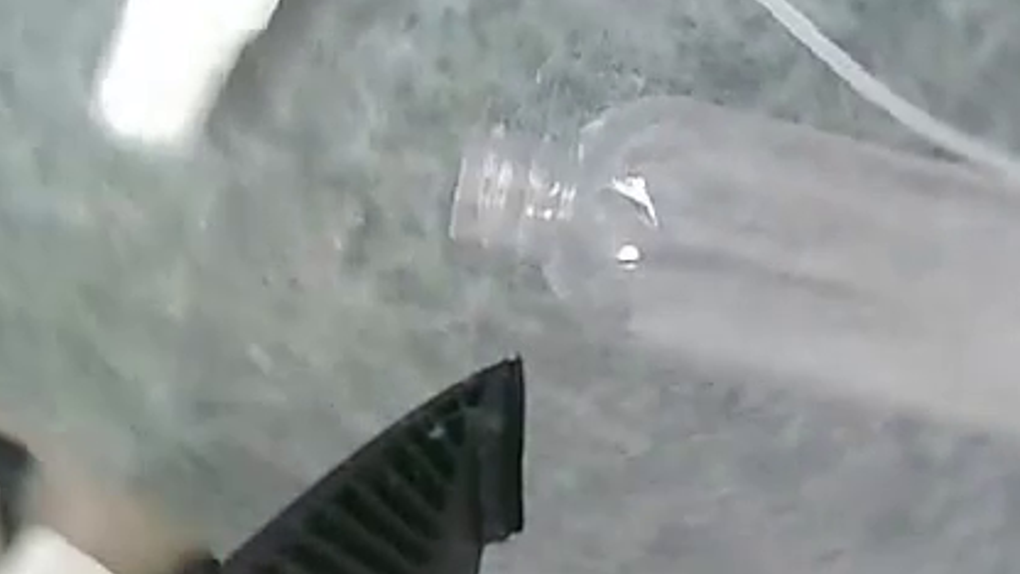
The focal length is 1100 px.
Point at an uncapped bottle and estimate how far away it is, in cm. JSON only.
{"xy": [812, 251], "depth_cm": 20.5}
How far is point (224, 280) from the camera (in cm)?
20.5
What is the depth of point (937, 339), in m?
0.213
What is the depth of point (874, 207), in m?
0.203
